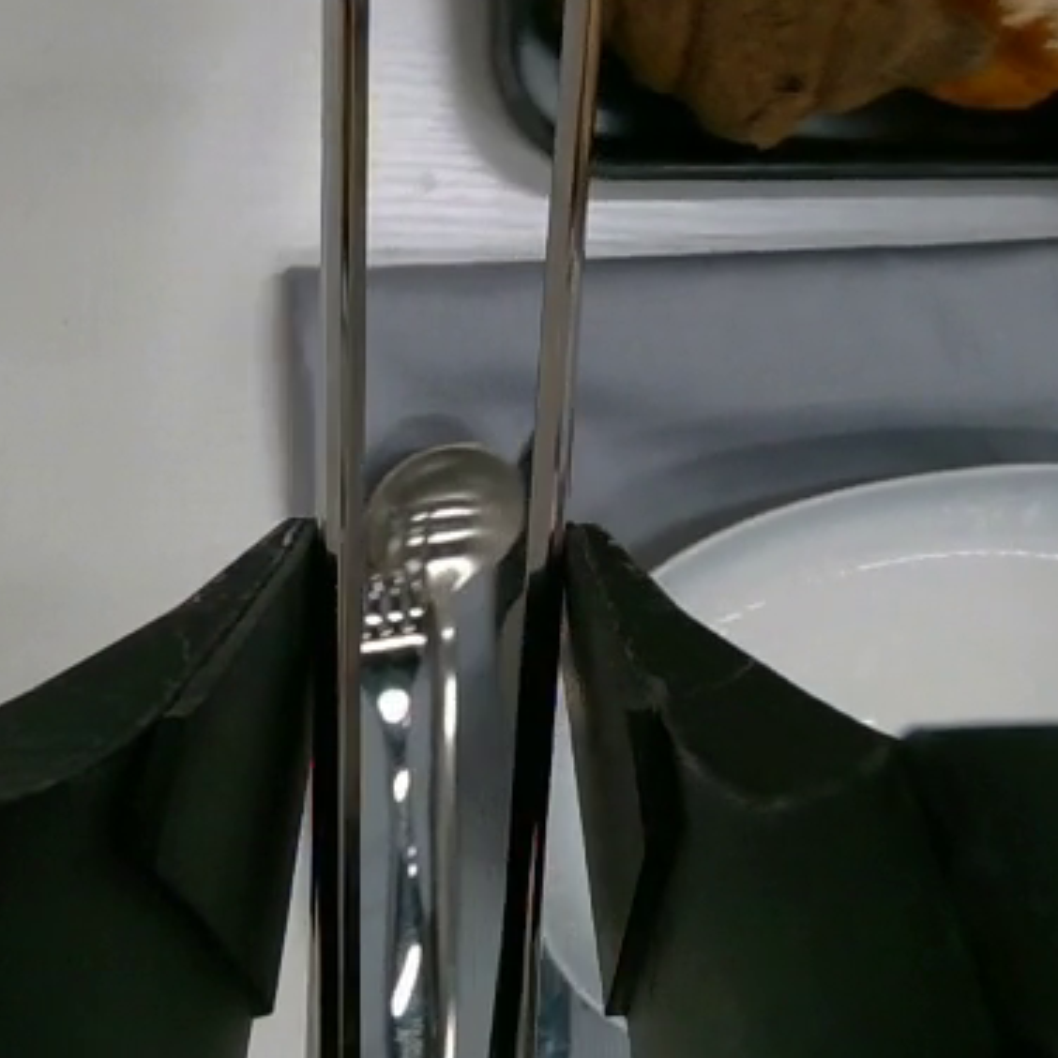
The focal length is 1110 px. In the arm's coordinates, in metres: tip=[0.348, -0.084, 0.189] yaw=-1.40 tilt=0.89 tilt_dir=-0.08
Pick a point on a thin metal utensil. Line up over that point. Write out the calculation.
Thin metal utensil: at (344, 91)
Spot straight below the gripper: (280, 461)
Offset right in the image ≈ 0.019 m
Offset up in the image ≈ 0.106 m
Image right, in the arm's axes = (cos(yaw), sin(yaw)) = (cos(-1.40), sin(-1.40)) = (0.170, -0.985)
Image up, in the arm's axes = (-sin(yaw), cos(yaw)) = (0.985, 0.170)
Move = offset right × image right + offset up × image up = 0.019 × (0.170, -0.985) + 0.106 × (0.985, 0.170) = (0.108, -0.001) m
Goal = tip + move = (0.348, -0.084) + (0.108, -0.001) = (0.456, -0.085) m
Length of the move = √(0.108² + (-0.001)²) = 0.108 m
Already lined up (within 0.02 m)? 0.108 ≥ 0.02, so no
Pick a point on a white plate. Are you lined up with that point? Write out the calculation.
White plate: at (1014, 592)
Spot straight below the gripper: (280, 461)
Offset right in the image ≈ 0.258 m
Offset up in the image ≈ -0.054 m
Image right, in the arm's axes = (cos(yaw), sin(yaw)) = (cos(-1.40), sin(-1.40)) = (0.170, -0.985)
Image up, in the arm's axes = (-sin(yaw), cos(yaw)) = (0.985, 0.170)
Move = offset right × image right + offset up × image up = 0.258 × (0.170, -0.985) + (-0.054) × (0.985, 0.170) = (-0.009, -0.263) m
Goal = tip + move = (0.348, -0.084) + (-0.009, -0.263) = (0.339, -0.347) m
Length of the move = √((-0.009)² + (-0.263)²) = 0.263 m
Lined up (within 0.02 m)? 0.263 ≥ 0.02, so no
